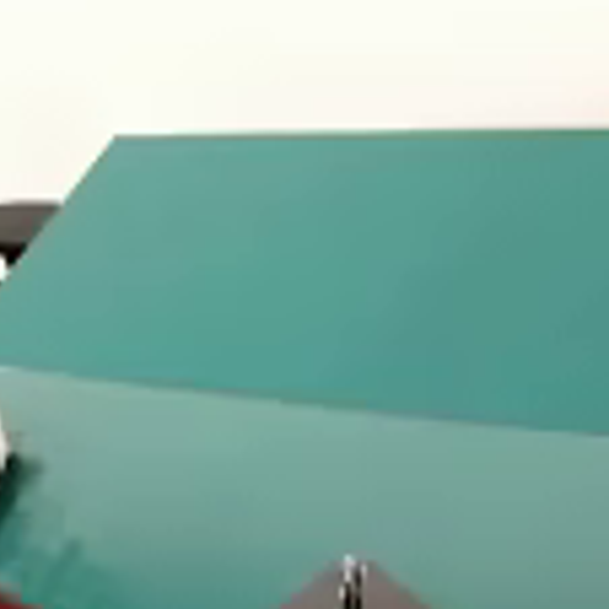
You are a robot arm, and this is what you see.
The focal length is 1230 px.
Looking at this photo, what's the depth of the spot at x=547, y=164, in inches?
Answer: Approximately 41.6in.
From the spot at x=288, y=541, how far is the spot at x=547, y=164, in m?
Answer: Approximately 0.416m.
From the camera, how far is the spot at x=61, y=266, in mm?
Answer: Approximately 1228mm.
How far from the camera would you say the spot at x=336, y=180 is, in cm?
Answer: Approximately 115.9cm.
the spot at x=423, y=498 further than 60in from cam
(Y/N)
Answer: N.
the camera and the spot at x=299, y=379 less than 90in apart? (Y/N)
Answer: Y.
